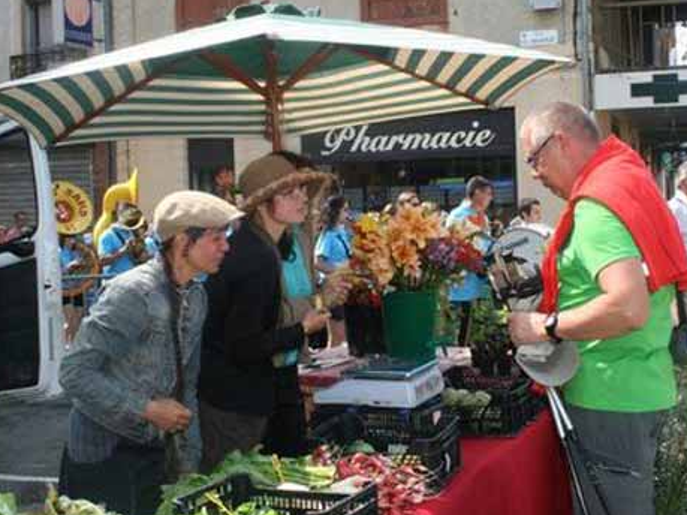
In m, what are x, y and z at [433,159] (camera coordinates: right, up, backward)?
(1.49, 1.63, -18.45)

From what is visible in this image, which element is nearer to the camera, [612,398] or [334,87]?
[612,398]

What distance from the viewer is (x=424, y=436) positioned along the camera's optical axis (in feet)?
12.4

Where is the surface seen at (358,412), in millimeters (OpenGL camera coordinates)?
(54, -561, -4008)

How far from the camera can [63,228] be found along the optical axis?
14.2m

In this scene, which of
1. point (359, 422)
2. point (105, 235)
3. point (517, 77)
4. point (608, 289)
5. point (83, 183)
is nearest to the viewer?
point (608, 289)

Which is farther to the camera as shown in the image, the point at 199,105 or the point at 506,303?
the point at 199,105

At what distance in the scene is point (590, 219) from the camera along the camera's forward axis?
3331 mm

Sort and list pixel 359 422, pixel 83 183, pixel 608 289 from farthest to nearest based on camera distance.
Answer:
pixel 83 183, pixel 359 422, pixel 608 289

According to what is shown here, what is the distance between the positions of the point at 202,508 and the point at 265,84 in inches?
151

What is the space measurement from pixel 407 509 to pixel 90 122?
3.39 meters

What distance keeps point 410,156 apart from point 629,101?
12.0 feet

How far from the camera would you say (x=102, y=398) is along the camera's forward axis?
3472mm

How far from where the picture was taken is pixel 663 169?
33.6 meters

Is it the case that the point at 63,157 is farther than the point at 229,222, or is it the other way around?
the point at 63,157

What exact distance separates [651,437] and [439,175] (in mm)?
15086

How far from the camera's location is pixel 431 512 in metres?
3.24

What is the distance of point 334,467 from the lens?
3303 mm

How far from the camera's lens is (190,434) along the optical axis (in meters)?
3.88

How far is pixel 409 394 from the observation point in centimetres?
388

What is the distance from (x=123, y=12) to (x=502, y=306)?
16.0 meters

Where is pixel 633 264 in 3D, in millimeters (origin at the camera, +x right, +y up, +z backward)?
(850, -20, -3234)

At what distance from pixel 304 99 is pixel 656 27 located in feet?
57.5
